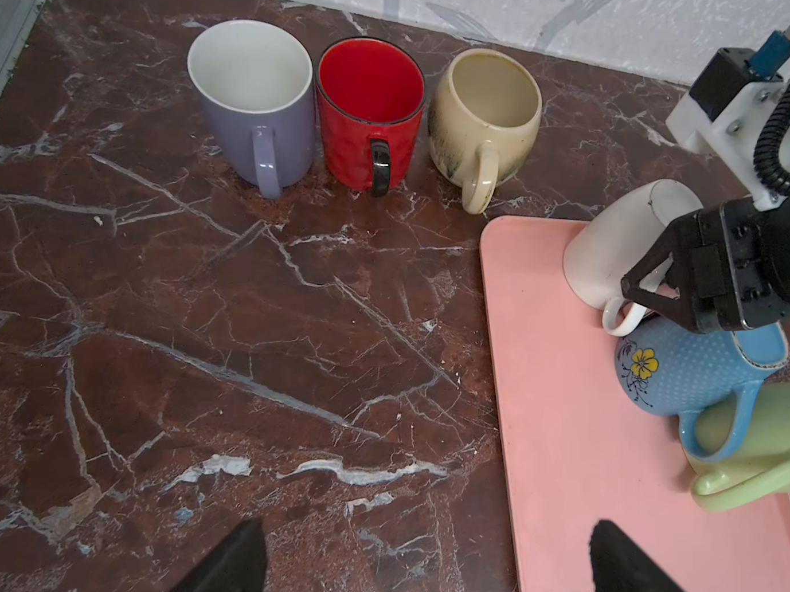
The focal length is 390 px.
1. Sharing only one half of the picture, left or right, which half would mostly leave out the pink tray at 593,457?
Left
2. Is the strip of image to the left of the white mug at 604,251 narrower than the strip to its right?
No
3. From the wrist camera's view, on which side of the gripper, left or right, could another object sit without sharing the blue mug at 681,371's side?
Left
